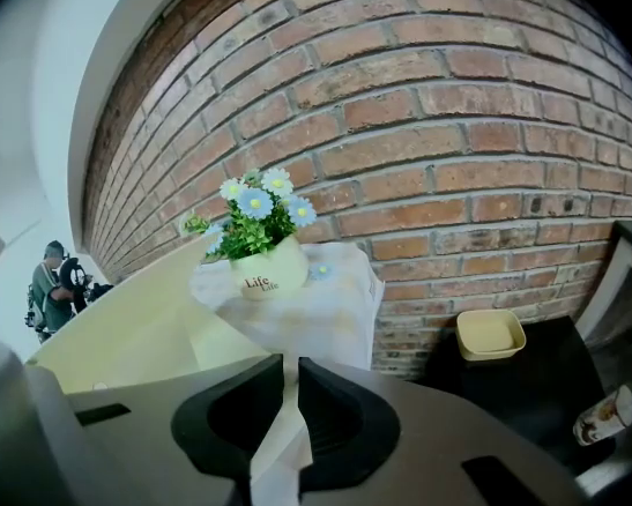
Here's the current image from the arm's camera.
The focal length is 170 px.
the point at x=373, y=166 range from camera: 0.274 m
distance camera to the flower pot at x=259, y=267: 0.237 m
